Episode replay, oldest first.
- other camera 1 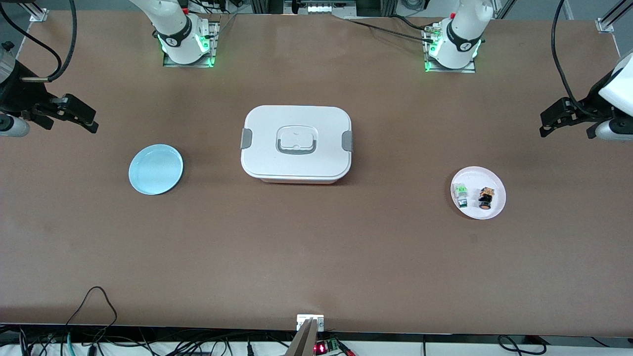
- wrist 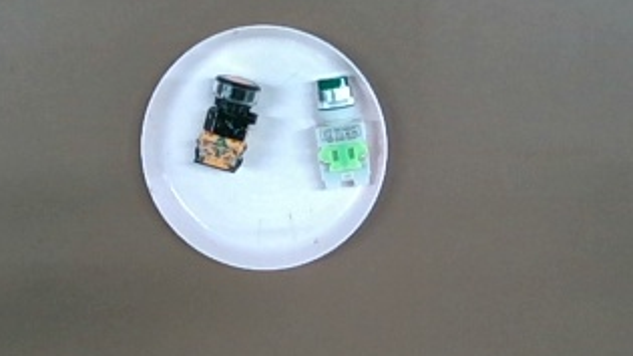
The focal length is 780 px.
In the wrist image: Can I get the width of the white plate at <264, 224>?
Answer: 18.7 centimeters
